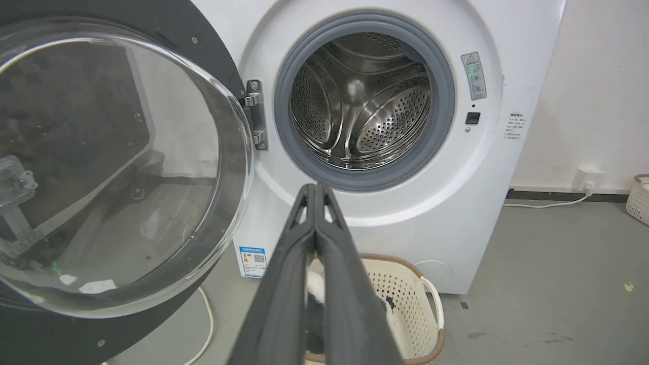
Operator: Give the depth of the point at column 476, row 326 relative to the camera.
A: 58.9 cm
B: 83.7 cm
Robot: A
Operator: Of the point at column 136, row 23 and the point at column 418, row 133, is the latter farther from the camera?
A: No
B: Yes
Robot: B
Operator: At what distance from the camera does the point at column 178, row 278 appear?
A: 48.4 cm
B: 29.5 cm
Robot: B
Operator: Measure how far the point at column 178, row 278 and the point at column 476, row 326 are from each other.
A: 66.7 cm
B: 31.3 cm
Robot: A
